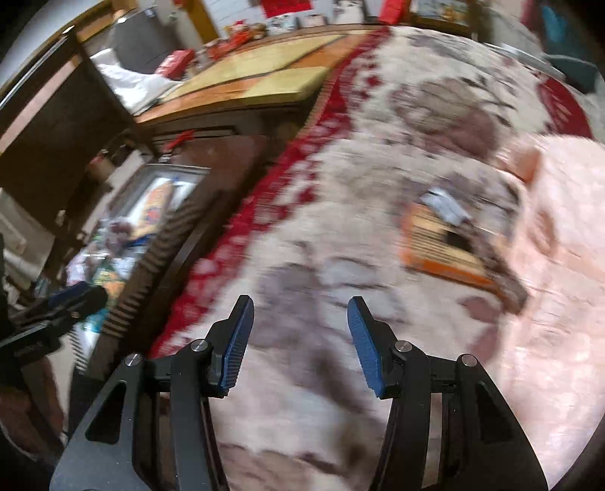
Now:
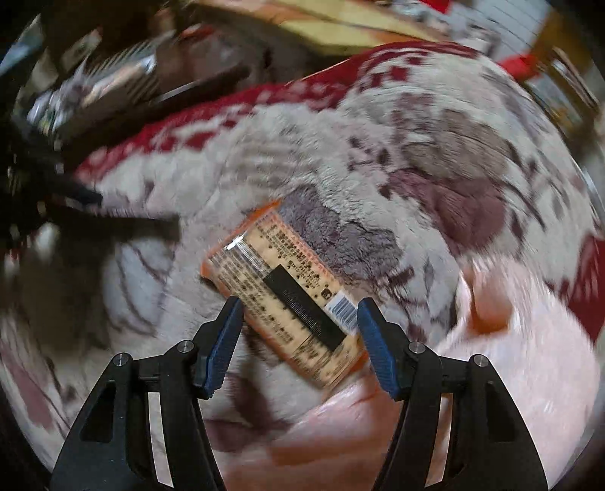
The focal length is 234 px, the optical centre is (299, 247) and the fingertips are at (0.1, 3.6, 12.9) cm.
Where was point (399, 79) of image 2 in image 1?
[377, 85]
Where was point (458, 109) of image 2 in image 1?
[424, 80]
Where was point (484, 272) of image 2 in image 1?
[507, 155]
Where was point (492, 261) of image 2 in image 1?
[506, 147]
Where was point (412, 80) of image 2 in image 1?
[386, 80]
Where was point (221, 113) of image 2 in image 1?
[293, 174]
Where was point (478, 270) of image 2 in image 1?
[503, 158]
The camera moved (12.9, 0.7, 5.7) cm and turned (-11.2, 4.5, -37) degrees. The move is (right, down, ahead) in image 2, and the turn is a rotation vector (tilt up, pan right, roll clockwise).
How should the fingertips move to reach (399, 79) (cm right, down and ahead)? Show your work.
In image 1: (377, 85)
Lens distortion: too large to triangulate
Depth by eye ≈ 19.4 cm
Right of the camera ≈ 11.2 cm
Down from the camera ≈ -18.9 cm
Offset = (right, down, depth) − fingertips = (11.2, -18.9, 19.4) − (0.1, 3.6, 12.9) = (11.1, -22.5, 6.5) cm
Would the fingertips close on that exact spot? no
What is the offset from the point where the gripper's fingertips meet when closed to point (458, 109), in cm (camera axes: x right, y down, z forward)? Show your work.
In image 1: (424, 80)
Lens distortion: too large to triangulate
Depth by eye ≈ 16.3 cm
Right of the camera ≈ 15.9 cm
Down from the camera ≈ -13.8 cm
Offset = (right, down, depth) − fingertips = (15.9, -13.8, 16.3) − (0.1, 3.6, 12.9) = (15.8, -17.4, 3.4) cm
Would the fingertips close on that exact spot? no
